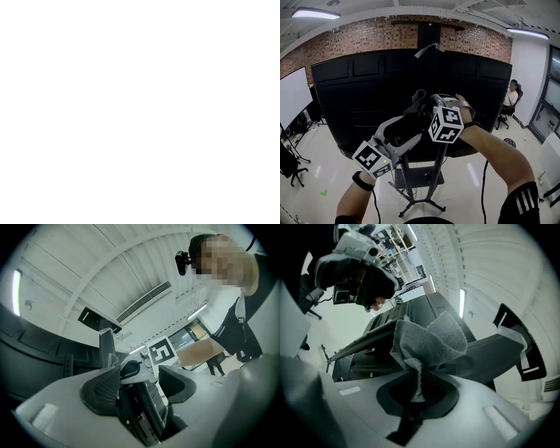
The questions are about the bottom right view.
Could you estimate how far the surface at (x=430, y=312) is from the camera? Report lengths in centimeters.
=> 34.8cm
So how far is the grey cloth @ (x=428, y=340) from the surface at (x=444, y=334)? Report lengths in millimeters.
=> 26mm
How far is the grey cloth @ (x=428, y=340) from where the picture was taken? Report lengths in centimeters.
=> 10.2cm
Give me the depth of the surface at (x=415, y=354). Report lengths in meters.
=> 0.108m
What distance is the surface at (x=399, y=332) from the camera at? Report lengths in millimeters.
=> 115mm
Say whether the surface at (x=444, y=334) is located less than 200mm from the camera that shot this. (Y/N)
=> Y
